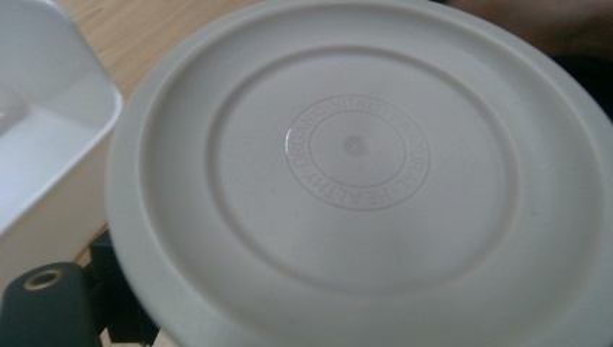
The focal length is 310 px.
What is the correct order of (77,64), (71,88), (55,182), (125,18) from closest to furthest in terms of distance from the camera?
(55,182) < (77,64) < (71,88) < (125,18)

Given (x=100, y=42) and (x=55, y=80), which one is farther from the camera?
(x=100, y=42)

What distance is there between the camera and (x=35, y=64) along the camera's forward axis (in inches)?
6.65

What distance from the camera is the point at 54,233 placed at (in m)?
0.136

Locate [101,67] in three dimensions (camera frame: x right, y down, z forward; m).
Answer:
(-0.096, -0.050, 0.146)

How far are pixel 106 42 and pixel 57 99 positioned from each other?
0.338 ft

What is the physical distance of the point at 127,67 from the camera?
25.0 centimetres

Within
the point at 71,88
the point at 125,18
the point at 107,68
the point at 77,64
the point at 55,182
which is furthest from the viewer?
the point at 125,18

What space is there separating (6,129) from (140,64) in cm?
9.9

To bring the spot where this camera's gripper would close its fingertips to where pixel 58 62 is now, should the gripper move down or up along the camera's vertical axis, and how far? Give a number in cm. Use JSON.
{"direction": "up", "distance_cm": 6.4}

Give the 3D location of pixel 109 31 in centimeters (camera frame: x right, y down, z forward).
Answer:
(-17.7, -12.8, 27.9)

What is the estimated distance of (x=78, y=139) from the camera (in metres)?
0.205

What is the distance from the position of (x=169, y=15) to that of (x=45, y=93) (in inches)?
5.58

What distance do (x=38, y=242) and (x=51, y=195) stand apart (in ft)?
0.071

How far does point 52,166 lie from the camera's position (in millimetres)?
195

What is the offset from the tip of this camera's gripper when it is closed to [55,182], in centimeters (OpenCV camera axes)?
(-11.1, -0.4, 1.2)

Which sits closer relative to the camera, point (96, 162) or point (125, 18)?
point (96, 162)

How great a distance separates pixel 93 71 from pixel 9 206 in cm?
10.1

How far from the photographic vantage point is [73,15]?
29.4 centimetres

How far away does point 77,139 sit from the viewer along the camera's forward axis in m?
0.205

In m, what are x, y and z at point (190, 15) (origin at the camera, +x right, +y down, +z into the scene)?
(-0.109, -0.148, 0.291)

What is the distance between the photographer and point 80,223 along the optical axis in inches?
5.84

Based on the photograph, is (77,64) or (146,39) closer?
(77,64)

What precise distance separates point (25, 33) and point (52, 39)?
20mm

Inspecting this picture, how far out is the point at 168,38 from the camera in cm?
27.1

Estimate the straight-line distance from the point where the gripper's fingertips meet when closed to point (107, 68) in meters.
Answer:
0.237
